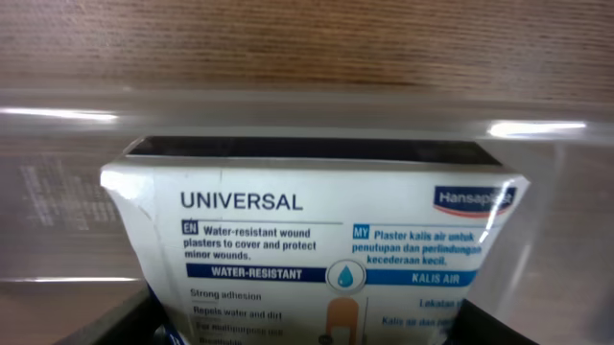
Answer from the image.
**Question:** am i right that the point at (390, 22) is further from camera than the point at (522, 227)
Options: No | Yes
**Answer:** No

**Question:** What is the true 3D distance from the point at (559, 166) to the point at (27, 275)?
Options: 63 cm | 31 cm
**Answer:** 31 cm

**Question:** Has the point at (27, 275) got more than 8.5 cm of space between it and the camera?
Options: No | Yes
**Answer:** Yes

